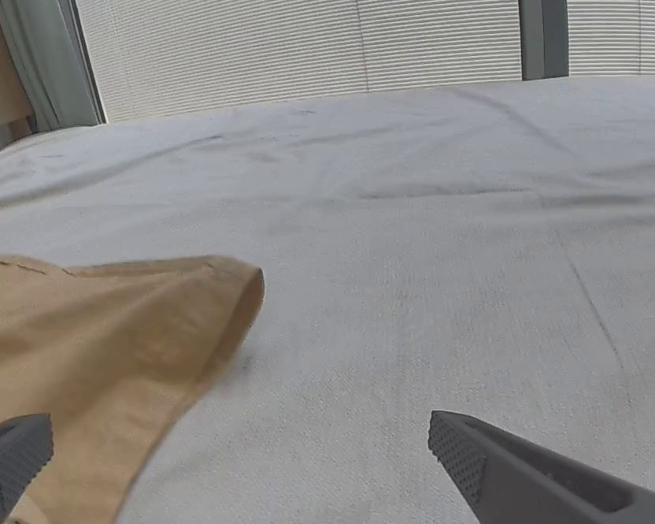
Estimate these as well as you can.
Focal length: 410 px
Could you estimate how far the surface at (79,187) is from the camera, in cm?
~52.7 cm
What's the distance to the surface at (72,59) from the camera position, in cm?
~102.6 cm
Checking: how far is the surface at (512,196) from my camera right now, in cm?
~35.6 cm
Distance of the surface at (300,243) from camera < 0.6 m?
yes
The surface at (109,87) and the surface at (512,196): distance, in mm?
~1323 mm
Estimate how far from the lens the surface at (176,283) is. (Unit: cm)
~20.8 cm
